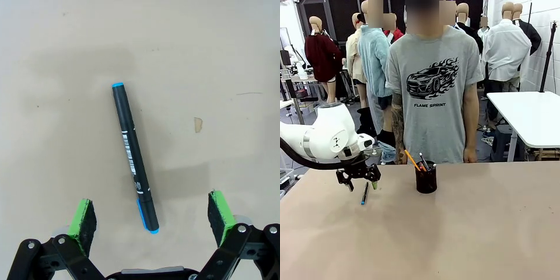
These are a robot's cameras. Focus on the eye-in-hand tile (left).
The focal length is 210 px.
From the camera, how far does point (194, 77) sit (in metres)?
0.159

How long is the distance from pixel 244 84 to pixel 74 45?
0.144m

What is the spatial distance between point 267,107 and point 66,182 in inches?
7.58

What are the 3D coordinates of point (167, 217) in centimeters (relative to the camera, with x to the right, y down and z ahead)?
(2.6, 7.1, 18.6)

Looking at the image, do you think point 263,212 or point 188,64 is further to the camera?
point 263,212

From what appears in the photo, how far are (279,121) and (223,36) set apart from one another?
0.096 m

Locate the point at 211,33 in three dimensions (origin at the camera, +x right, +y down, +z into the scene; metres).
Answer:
(0.059, -0.088, 0.152)

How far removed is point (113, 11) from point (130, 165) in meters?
0.125

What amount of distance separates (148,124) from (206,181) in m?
0.074

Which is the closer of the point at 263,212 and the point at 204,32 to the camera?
the point at 204,32

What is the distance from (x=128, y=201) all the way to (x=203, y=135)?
8.5 centimetres

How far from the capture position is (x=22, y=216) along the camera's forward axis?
0.176m

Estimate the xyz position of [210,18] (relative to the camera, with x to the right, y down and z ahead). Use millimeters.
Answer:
(58, -101, 149)

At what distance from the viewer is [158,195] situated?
0.589ft

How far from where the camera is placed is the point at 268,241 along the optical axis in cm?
8.0

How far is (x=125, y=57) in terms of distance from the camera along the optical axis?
0.153 meters

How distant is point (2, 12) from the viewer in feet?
0.436

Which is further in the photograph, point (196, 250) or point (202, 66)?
point (196, 250)

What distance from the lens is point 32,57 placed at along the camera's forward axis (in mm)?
146

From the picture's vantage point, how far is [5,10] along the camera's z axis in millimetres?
133

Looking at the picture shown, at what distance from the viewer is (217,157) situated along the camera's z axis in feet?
0.577
